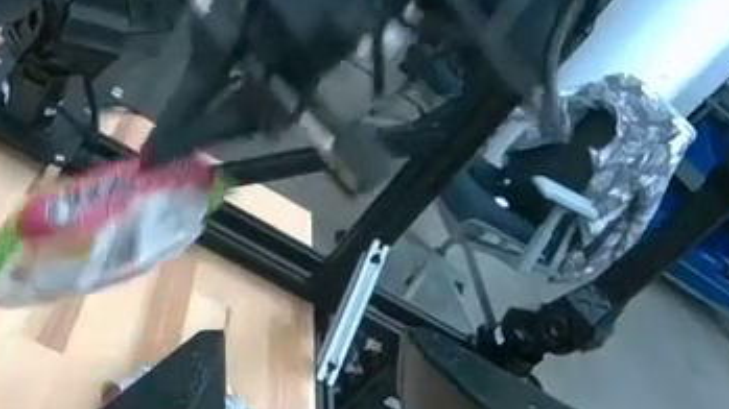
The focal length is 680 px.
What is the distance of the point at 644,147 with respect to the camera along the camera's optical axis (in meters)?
2.553

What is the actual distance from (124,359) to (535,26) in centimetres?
38.4

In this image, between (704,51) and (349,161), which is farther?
(704,51)

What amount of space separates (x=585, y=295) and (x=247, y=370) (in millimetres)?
389

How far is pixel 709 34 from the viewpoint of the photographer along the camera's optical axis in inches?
155.58

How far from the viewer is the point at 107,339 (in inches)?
20.47

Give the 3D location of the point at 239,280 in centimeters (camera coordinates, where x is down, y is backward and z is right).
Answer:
(8.0, -69.7, -13.2)

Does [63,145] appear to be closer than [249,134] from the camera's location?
No

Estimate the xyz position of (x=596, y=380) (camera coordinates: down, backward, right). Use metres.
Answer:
(0.860, -3.428, 1.103)

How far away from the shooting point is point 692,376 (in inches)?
171.45

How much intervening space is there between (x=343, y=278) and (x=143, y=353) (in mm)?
256

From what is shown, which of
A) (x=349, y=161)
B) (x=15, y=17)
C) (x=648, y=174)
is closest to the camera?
(x=349, y=161)

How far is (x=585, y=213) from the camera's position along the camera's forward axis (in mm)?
2434

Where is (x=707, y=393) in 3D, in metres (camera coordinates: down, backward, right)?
(1.136, -4.304, 2.013)

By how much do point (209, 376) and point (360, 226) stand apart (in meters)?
0.637

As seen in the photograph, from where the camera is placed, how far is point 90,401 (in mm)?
464

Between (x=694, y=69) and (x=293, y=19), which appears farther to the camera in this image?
(x=694, y=69)

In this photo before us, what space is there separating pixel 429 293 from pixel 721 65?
2.448 metres

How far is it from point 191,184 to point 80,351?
0.217 metres

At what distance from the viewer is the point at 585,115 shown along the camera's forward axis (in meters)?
2.804

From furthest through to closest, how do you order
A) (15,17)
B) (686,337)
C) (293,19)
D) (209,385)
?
(686,337) > (15,17) > (293,19) > (209,385)

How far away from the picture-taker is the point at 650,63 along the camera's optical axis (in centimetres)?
395.8

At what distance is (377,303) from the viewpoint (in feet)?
2.629
